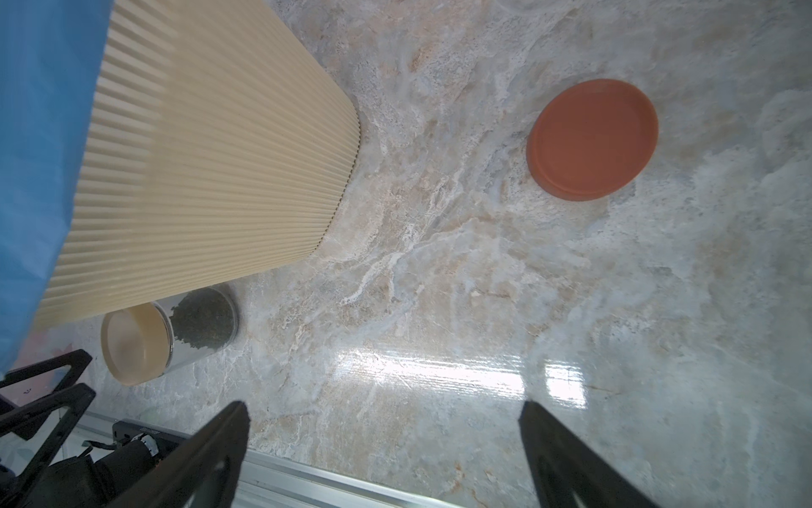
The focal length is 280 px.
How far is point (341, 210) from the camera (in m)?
0.321
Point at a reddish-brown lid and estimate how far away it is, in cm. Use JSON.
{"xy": [596, 129], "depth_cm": 21.5}
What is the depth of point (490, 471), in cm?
27.8
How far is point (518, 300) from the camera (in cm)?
26.1
